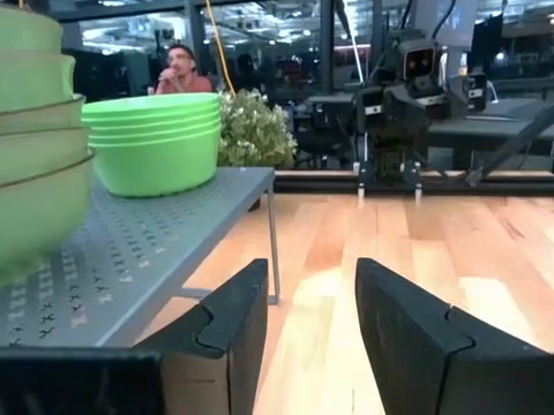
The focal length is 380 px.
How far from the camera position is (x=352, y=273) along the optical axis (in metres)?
0.470

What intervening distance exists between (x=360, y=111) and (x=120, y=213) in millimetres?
478

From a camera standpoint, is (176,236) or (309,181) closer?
(176,236)

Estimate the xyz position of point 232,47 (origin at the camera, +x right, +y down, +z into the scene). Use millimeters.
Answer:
(-354, -1274, 2989)

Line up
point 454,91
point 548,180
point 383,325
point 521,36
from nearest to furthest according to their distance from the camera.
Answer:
point 383,325
point 454,91
point 548,180
point 521,36

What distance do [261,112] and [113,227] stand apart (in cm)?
42.8

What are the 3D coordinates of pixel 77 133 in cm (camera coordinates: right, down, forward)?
(-9.5, -3.5, 17.8)

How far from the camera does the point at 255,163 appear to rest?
624mm

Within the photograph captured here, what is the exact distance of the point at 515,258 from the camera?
0.476 m

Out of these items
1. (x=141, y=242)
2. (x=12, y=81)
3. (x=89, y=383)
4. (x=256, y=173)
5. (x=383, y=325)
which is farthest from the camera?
(x=256, y=173)

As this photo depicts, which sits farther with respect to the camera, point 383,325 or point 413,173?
point 413,173

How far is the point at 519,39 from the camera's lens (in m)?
2.750

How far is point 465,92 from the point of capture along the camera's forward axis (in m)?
0.535

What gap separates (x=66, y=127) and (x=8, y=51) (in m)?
0.035

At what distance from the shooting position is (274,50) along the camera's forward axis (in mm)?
2937

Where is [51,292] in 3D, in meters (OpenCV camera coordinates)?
(-0.107, 0.040, 0.176)

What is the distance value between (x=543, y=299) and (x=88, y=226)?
1.451 ft

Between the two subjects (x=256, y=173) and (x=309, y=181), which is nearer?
(x=256, y=173)

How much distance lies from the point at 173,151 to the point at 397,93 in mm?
414

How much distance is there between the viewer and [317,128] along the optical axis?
5.375 feet

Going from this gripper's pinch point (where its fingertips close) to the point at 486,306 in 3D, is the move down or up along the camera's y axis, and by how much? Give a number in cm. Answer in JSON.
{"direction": "down", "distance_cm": 8.3}

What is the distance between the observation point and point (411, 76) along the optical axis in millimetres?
593

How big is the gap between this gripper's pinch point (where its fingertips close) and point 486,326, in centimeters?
5.1

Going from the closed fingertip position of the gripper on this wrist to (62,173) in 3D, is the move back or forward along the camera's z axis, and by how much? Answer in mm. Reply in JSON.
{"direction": "forward", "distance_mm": 58}

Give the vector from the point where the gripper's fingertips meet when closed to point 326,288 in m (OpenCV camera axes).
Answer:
(0.047, 0.075, 0.329)

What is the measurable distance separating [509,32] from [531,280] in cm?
306.8

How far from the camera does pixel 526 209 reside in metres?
0.626
